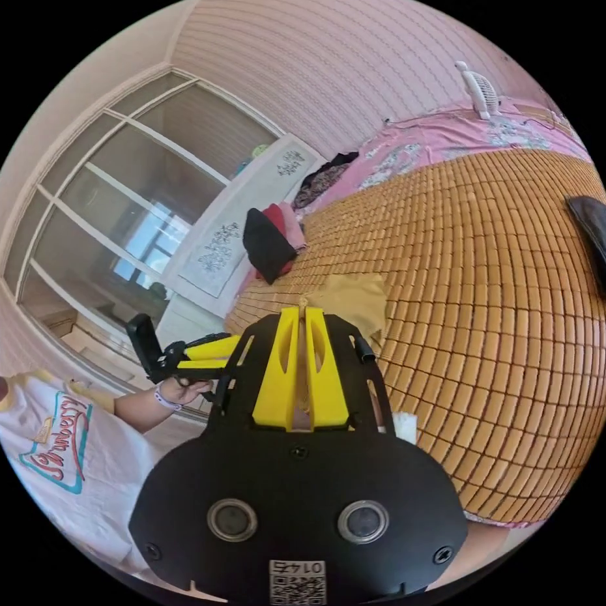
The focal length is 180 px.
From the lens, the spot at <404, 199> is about 41.3 centimeters away.
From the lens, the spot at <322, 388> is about 6.7 centimeters away.
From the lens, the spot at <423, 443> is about 15.2 centimeters away.
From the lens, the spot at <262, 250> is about 70.7 centimeters away.
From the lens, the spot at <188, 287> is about 100.9 centimeters away.
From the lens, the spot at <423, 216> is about 33.7 centimeters away.
